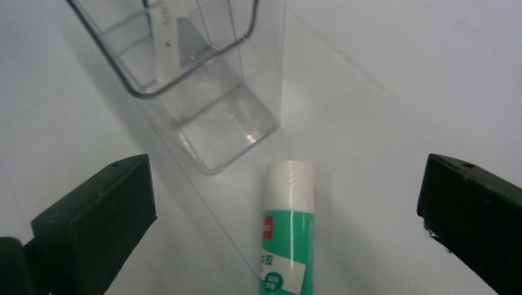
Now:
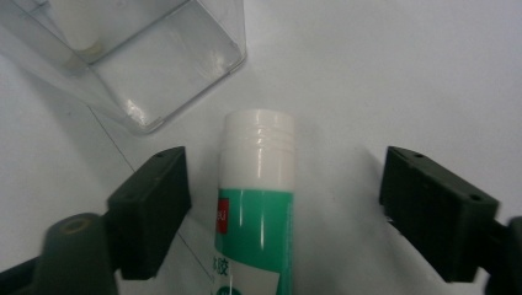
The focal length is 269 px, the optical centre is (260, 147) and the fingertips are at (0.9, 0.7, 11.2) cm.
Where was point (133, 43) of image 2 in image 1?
[204, 113]
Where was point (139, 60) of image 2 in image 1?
[208, 124]
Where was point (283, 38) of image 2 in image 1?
[305, 110]
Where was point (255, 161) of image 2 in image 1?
[288, 192]
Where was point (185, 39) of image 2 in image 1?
[238, 111]
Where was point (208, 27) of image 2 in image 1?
[253, 103]
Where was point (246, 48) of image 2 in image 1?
[280, 117]
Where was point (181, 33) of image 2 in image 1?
[235, 107]
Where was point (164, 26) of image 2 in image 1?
[224, 102]
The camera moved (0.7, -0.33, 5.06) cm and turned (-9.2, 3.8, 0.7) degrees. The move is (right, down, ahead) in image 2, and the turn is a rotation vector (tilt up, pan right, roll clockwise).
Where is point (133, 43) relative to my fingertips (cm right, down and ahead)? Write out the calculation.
Same point in image 1: (204, 113)
Lens distortion: small
Corrected for the turn = (204, 113) rotated by (9.2, -3.8, -0.7) degrees = (182, 68)
Disparity in x = 182 − 133 = 49 px
Pixels from centre = 182 − 260 = -78 px
Depth = (focal length × move right − pixels from centre × move ahead) ÷ disparity = (269 × 0.7 − (-78) × 5.06) ÷ 49 = (188.3 − (-394.68)) ÷ 49 = 582.98 ÷ 49 = 11.9 cm
Right of the camera = (x − centre x) × depth ÷ focal length = (133 − 260) × 11.9 ÷ 269 = -5.6 cm
Down from the camera = (y − centre y) × depth ÷ focal length = (43 − 147) × 11.9 ÷ 269 = -4.6 cm
Offset = (right, down, depth) − fingertips = (-5.6, -4.6, 11.9) − (0.9, 0.7, 11.2) = (-6.5, -5.3, 0.7) cm
Is that point where the fingertips would close? no
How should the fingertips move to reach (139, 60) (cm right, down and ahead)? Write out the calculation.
Same point in image 1: (208, 124)
Lens distortion: small
Corrected for the turn = (208, 124) rotated by (9.2, -3.8, -0.7) degrees = (187, 80)
Disparity in x = 187 − 139 = 48 px
Pixels from centre = 187 − 260 = -73 px
Depth = (focal length × move right − pixels from centre × move ahead) ÷ disparity = (269 × 0.7 − (-73) × 5.06) ÷ 48 = (188.3 − (-369.38)) ÷ 48 = 557.68 ÷ 48 = 11.6 cm
Right of the camera = (x − centre x) × depth ÷ focal length = (139 − 260) × 11.6 ÷ 269 = -5.2 cm
Down from the camera = (y − centre y) × depth ÷ focal length = (60 − 147) × 11.6 ÷ 269 = -3.8 cm
Offset = (right, down, depth) − fingertips = (-5.2, -3.8, 11.6) − (0.9, 0.7, 11.2) = (-6.1, -4.5, 0.4) cm
Is that point where the fingertips would close? no
